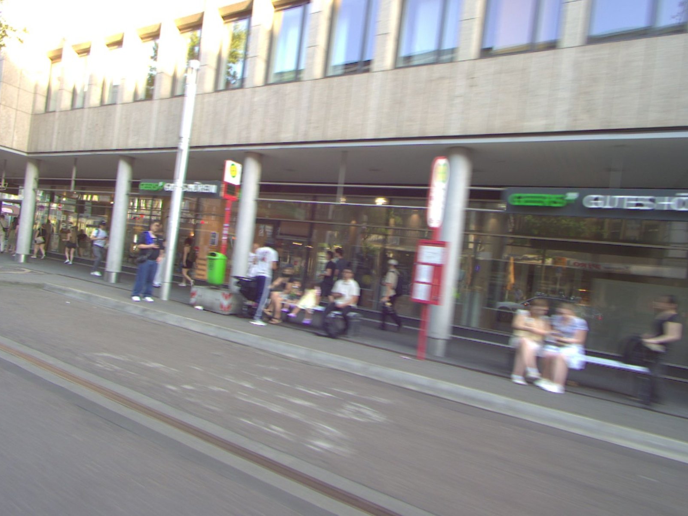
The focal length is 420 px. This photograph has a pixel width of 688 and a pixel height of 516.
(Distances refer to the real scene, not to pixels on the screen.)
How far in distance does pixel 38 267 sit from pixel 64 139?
15.1 ft

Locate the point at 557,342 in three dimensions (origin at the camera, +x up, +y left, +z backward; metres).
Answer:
(-1.28, -3.33, -6.73)

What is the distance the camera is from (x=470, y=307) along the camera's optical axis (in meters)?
10.9

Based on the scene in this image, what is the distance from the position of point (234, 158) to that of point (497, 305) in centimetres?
772

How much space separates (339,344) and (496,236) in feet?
17.3

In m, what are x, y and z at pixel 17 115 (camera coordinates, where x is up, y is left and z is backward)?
(4.85, 11.55, -14.72)

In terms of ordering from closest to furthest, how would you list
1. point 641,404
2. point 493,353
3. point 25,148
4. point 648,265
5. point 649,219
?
1. point 641,404
2. point 649,219
3. point 493,353
4. point 648,265
5. point 25,148

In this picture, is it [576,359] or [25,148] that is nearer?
[576,359]

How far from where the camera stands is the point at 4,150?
14538 mm

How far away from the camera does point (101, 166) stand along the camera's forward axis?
14928 millimetres

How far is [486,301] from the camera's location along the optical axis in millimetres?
10946

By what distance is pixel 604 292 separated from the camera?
9657 mm

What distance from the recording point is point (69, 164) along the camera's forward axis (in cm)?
1553

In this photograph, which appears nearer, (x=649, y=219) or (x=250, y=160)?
(x=649, y=219)

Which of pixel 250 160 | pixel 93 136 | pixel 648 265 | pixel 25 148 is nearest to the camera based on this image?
pixel 250 160

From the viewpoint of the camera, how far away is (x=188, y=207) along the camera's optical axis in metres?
22.1

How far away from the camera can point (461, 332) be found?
11.0m

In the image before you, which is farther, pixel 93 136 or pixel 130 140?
pixel 93 136

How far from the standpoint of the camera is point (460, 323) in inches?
501

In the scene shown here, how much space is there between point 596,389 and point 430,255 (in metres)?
3.36

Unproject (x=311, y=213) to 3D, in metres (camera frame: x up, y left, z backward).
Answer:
(1.32, 1.00, -13.27)

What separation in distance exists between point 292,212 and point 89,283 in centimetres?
704

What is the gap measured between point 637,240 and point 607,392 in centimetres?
412
